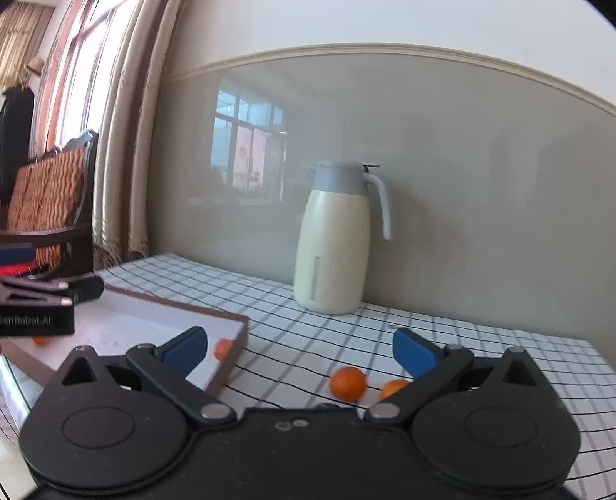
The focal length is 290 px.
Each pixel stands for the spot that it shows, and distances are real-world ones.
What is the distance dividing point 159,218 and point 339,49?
0.696 metres

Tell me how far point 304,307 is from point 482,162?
1.508 ft

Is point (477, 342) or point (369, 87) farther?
point (369, 87)

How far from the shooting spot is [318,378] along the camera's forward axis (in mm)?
338

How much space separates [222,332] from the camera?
38.8 cm

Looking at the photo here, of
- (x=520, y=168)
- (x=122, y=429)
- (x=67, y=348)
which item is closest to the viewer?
(x=122, y=429)

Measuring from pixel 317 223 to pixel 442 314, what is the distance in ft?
1.071

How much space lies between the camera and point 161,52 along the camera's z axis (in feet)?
2.052

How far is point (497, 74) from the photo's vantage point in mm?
403

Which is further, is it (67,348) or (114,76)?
(114,76)

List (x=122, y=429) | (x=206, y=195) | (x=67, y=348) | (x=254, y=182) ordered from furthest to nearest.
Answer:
(x=206, y=195) > (x=254, y=182) > (x=67, y=348) > (x=122, y=429)

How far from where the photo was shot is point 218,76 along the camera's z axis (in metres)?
0.654

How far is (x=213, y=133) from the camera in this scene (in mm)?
687

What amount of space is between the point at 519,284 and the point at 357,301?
358 mm

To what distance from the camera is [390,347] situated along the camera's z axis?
42.0cm

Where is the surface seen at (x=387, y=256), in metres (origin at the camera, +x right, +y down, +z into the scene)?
(0.176, -0.013, 0.577)

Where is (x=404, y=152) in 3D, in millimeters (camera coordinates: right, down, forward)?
(205, -222, 525)

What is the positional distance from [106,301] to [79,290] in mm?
309

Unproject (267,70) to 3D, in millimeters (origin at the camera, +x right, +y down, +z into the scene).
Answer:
(-86, -478, 598)

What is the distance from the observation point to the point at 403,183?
0.538m

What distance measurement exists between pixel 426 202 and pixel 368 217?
0.135 m

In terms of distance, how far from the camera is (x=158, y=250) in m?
0.834

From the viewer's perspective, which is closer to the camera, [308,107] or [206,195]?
[308,107]
